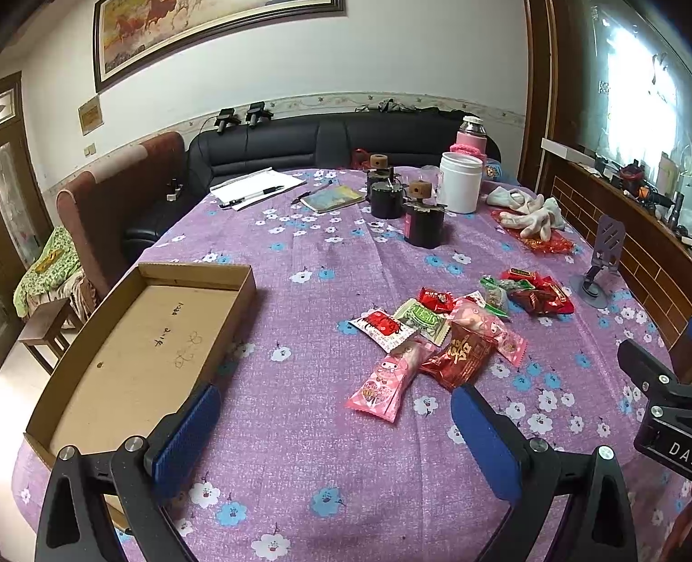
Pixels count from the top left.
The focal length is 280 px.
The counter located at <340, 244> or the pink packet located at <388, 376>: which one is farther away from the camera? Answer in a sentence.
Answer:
It's the counter.
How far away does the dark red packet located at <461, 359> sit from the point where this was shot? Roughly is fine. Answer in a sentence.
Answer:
The dark red packet located at <461, 359> sits about 225 millimetres away.
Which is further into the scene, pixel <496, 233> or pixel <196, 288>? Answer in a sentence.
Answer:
I think pixel <496, 233>.
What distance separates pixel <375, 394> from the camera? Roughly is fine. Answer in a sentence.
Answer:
The depth is 207 millimetres.
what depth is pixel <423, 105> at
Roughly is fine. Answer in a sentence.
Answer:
It's 1420 millimetres away.
